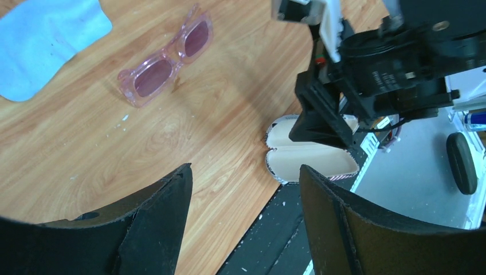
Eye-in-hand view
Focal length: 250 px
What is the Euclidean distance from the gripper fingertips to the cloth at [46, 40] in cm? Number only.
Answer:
24.3
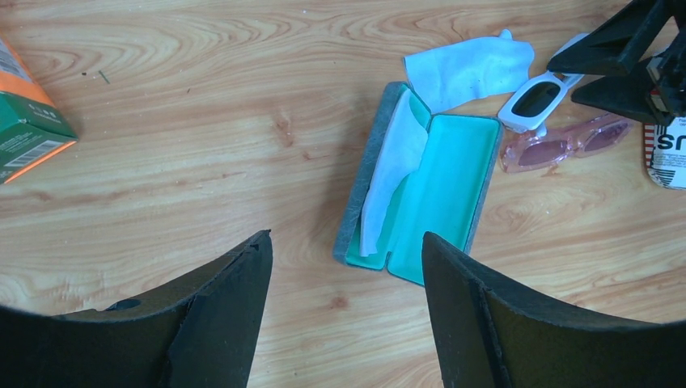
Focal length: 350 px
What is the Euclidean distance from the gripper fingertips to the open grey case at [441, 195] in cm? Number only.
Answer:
19.1
